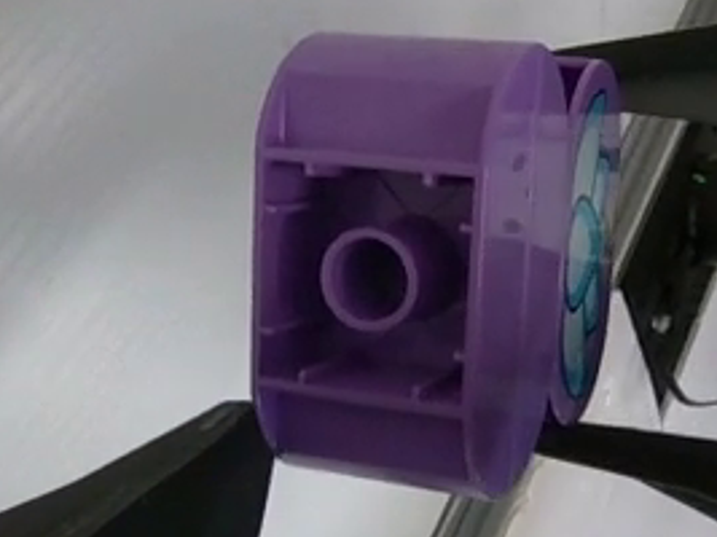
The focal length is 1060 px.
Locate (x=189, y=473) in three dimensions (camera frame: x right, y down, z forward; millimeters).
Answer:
(-19, 24, 125)

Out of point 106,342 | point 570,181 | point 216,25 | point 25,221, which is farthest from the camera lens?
point 216,25

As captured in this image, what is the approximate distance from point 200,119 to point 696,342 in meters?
0.44

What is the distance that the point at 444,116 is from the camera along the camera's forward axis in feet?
0.44

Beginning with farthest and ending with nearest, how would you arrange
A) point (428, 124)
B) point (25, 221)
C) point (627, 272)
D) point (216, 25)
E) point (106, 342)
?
point (627, 272), point (216, 25), point (106, 342), point (25, 221), point (428, 124)

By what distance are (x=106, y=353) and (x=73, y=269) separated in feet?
0.08

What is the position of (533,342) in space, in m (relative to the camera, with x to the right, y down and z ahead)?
(0.024, 0.010, 0.146)

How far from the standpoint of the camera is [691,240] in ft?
1.95

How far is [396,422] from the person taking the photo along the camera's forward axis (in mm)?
140

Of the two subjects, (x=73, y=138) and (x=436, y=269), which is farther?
(x=73, y=138)

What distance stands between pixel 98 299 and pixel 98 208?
2.3 centimetres

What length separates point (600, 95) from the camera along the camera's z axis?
170mm

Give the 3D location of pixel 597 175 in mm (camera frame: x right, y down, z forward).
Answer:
(40, -16, 174)

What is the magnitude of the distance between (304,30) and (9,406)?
0.473 feet

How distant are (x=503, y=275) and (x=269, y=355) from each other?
0.108ft

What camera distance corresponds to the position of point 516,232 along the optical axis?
13.7cm

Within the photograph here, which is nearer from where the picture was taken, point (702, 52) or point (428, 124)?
point (428, 124)

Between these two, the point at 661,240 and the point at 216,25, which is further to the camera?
the point at 661,240

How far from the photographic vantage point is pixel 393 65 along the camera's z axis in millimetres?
138

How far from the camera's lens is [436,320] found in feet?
0.47

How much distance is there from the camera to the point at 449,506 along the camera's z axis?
0.43 meters

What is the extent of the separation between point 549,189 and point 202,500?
62 mm

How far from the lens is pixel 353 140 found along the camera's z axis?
0.451 feet
